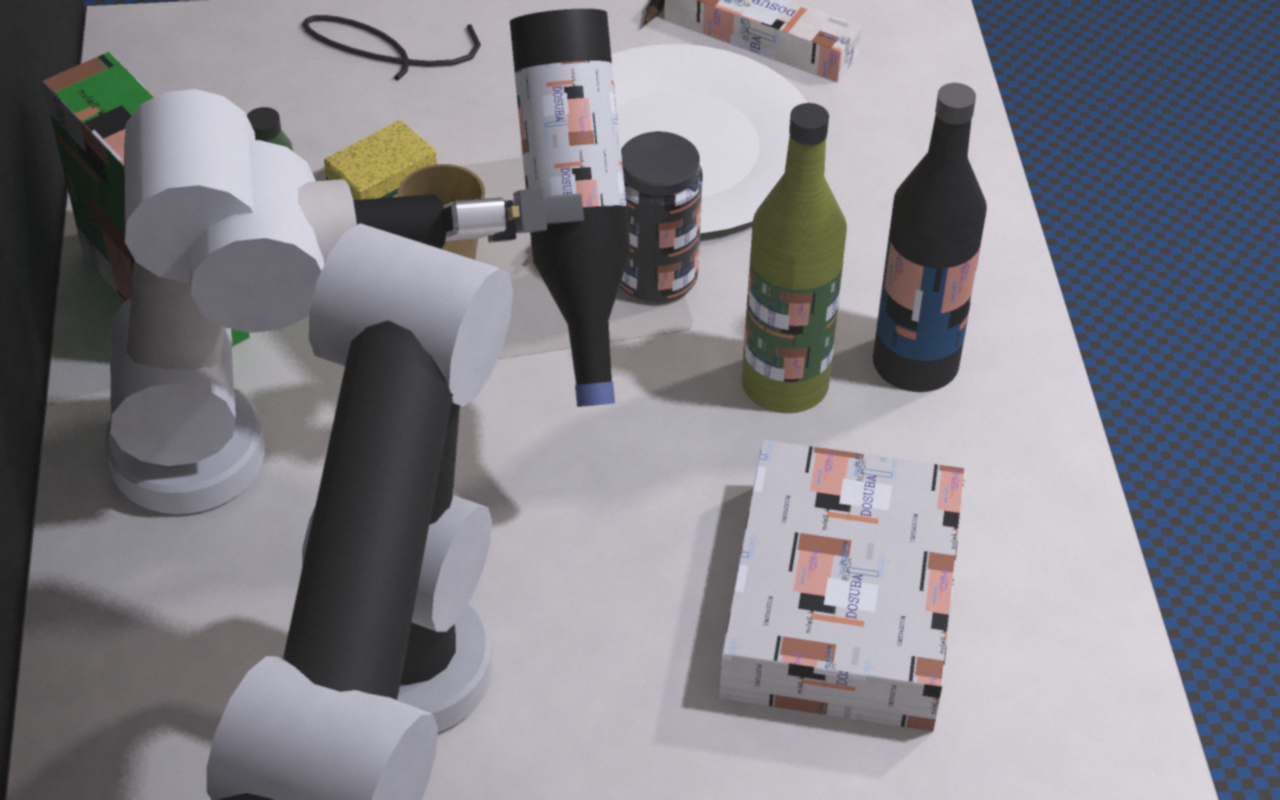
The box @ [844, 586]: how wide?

My estimate is 0.16 meters.

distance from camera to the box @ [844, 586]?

About 1.75 meters.

